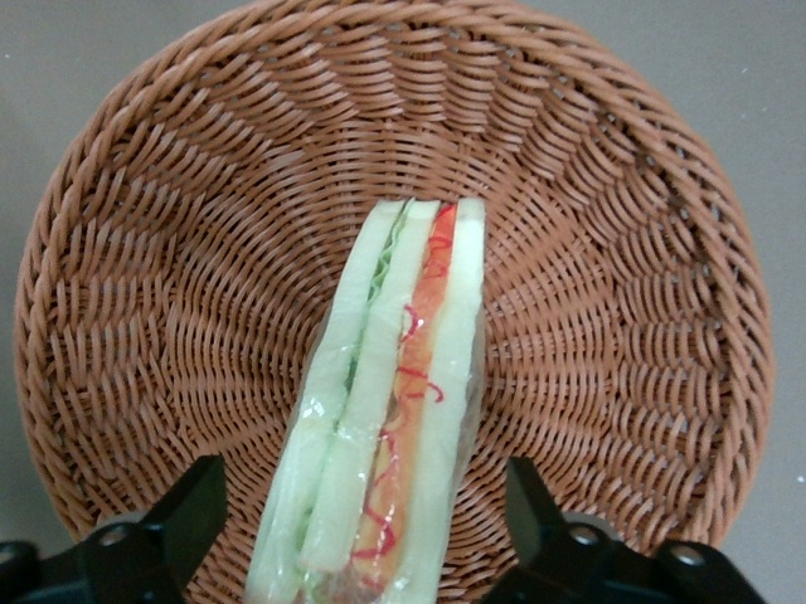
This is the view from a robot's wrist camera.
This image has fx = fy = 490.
left/right distance from the fingertips to the round reddish-brown wicker basket at [153, 290]
Measure in centimetres.
Answer:
left 10.7
Please find the distance between the plastic-wrapped white-bread wedge sandwich at [384, 417] and the gripper's fingertips. Measure in centimetres. Just the number.
Answer:
2.9
Along the gripper's pointing direction, how far is the fingertip plane from the round reddish-brown wicker basket at [153, 290]? Measure in centimetres. Just the number.
Answer:
7.6
Does the hand have to go higher or lower in its camera image to point at the round reddish-brown wicker basket at [153, 290]?
Answer:
up
